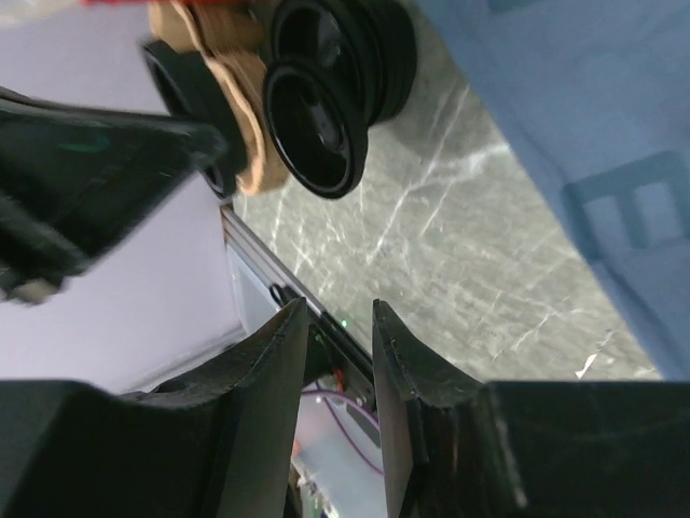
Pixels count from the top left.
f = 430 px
1. Where along the depth axis is point (494, 255), counting from the camera? A rough figure will do. Don't use digits.
Twenty-eight centimetres
2. distance camera point (342, 399)
A rough figure will do. Don't use digits.
Fifty-five centimetres
3. Along the viewing direction, how far away is point (498, 282)? A rough figure will do. Don't use digits.
Twenty-eight centimetres
4. Would point (599, 108) be more than 12 centimetres from the camera in this shot? (yes/no)
Yes
5. Is it the case that point (345, 119) is closer to the camera than point (638, 177)? (yes/no)
No
6. Estimate depth: point (356, 307). A rough figure will do. Don't use digits.
Forty-five centimetres
7. How far is point (599, 108) to point (356, 307)? A rough figure will do. Don't use digits.
Thirty-one centimetres
